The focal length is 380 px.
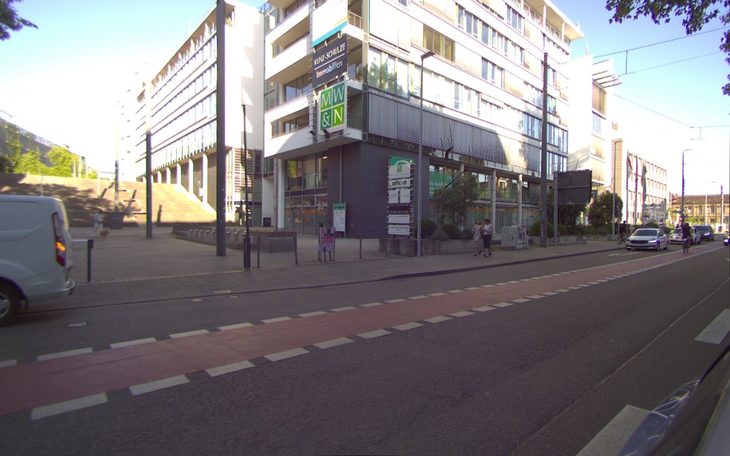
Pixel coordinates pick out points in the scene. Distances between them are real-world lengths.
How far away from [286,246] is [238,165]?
30116 mm

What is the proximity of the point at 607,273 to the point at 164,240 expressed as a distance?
859 inches

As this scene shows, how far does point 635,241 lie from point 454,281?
2065 cm

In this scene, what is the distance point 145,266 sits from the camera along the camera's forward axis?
39.2 ft

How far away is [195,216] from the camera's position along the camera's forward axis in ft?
136

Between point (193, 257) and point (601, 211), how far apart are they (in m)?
36.8

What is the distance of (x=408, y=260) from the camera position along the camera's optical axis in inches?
592

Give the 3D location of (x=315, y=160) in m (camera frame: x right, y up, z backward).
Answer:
(-3.44, 4.65, -29.02)

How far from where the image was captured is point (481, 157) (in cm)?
3382

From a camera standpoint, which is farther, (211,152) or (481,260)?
(211,152)

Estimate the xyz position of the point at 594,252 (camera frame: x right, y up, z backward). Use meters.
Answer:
(13.18, -1.56, -21.22)

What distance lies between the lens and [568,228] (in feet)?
96.3

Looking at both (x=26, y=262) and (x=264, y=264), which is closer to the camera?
(x=26, y=262)

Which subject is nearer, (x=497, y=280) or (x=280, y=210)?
(x=497, y=280)

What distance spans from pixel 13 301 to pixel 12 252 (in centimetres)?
72

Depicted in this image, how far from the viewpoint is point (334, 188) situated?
26.8 meters

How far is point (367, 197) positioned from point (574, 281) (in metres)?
16.0

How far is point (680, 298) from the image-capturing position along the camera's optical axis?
7719 millimetres

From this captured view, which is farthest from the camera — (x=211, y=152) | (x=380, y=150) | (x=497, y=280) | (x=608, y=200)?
(x=211, y=152)

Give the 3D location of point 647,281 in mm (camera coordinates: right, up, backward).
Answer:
(7785, -1515, -10232)

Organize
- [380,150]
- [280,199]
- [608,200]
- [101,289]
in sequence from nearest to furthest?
1. [101,289]
2. [380,150]
3. [280,199]
4. [608,200]

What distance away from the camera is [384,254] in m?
16.4

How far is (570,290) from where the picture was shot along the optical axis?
9.12 m
